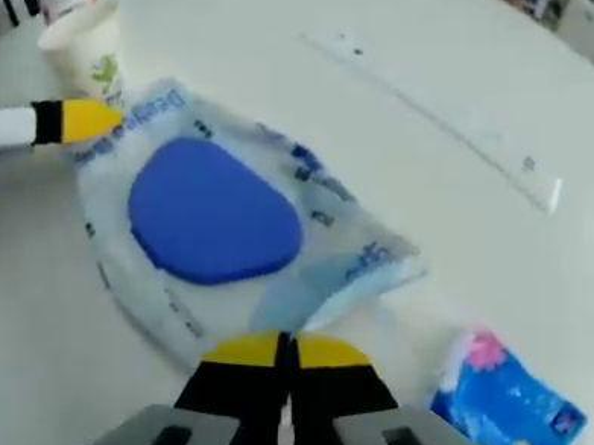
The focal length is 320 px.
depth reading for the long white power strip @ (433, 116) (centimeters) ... 24.9
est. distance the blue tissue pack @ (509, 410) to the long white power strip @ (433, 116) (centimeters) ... 23.2
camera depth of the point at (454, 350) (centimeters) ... 14.3
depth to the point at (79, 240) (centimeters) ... 16.9
